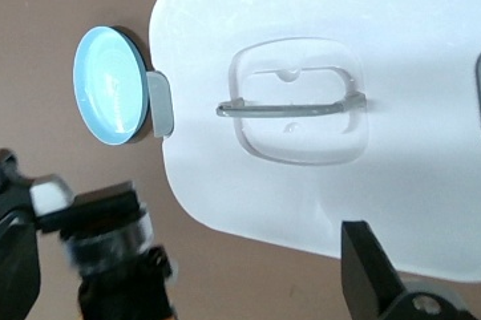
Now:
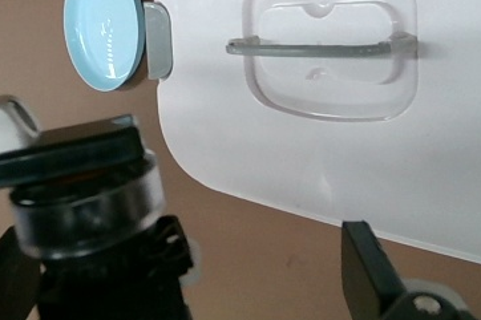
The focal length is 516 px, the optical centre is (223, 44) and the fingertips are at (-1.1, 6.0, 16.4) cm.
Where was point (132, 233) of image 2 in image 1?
[133, 255]
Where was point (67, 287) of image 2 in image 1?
[95, 290]
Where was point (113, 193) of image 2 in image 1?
[121, 231]
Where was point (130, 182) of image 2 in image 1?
[131, 224]
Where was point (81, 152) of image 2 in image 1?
[102, 207]
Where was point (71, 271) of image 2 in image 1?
[98, 281]
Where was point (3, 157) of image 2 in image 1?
[55, 213]
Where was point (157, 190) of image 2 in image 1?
[148, 228]
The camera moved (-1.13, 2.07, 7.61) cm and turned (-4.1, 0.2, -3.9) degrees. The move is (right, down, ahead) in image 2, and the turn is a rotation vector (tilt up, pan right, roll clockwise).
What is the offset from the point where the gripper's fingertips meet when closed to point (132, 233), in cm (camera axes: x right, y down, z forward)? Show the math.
Match in image 1: (133, 255)
Lens distortion: too large to triangulate
Depth ≈ 15.1 cm
Right of the camera = (x - centre x) · depth / focal length = (132 - 223) · 15.1 / 516 = -2.7 cm
Down from the camera = (y - centre y) · depth / focal length = (233 - 44) · 15.1 / 516 = 5.5 cm
Offset = (right, down, depth) - fingertips = (-2.7, 5.5, 15.1) - (-1.1, 6.0, 16.4) = (-1.6, -0.5, -1.3) cm
Between the fingers? yes
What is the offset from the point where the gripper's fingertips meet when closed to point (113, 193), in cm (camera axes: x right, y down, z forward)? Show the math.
Match in image 1: (121, 231)
Lens distortion: too large to triangulate
Depth ≈ 14.8 cm
Right of the camera = (x - centre x) · depth / focal length = (113 - 223) · 14.8 / 516 = -3.2 cm
Down from the camera = (y - centre y) · depth / focal length = (193 - 44) · 14.8 / 516 = 4.3 cm
Offset = (right, down, depth) - fingertips = (-3.2, 4.3, 14.8) - (-1.1, 6.0, 16.4) = (-2.1, -1.7, -1.6) cm
Between the fingers? no
